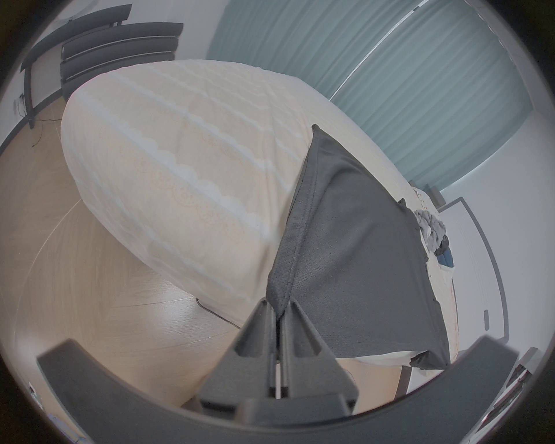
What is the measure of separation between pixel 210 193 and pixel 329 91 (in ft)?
5.481

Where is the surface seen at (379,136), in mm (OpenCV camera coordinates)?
(1068, -899, 1244)

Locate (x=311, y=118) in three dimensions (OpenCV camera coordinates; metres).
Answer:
(0.104, -0.310, 0.388)

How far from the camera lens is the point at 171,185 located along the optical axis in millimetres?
116

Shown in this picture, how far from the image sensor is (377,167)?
1.842ft

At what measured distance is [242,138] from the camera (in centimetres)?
18.5

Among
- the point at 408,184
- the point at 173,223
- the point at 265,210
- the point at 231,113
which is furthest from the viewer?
the point at 408,184

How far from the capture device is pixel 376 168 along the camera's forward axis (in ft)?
1.714

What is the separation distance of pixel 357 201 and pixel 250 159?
0.685ft

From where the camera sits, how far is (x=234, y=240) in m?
0.128

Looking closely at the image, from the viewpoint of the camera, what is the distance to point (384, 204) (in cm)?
33.4

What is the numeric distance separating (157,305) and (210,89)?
57.0 cm

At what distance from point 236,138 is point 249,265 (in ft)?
0.520

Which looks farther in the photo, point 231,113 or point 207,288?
point 231,113

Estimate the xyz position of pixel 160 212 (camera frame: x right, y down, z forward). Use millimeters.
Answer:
(-103, -8, 113)

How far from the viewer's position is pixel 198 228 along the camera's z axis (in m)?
0.120

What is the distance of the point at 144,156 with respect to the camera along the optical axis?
0.110 m

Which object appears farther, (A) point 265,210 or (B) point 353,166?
(B) point 353,166

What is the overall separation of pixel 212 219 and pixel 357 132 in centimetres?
100.4

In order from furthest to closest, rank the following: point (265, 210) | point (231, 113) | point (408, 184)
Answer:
point (408, 184)
point (231, 113)
point (265, 210)

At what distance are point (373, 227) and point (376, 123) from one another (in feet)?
5.180

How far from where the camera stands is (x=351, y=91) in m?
1.037
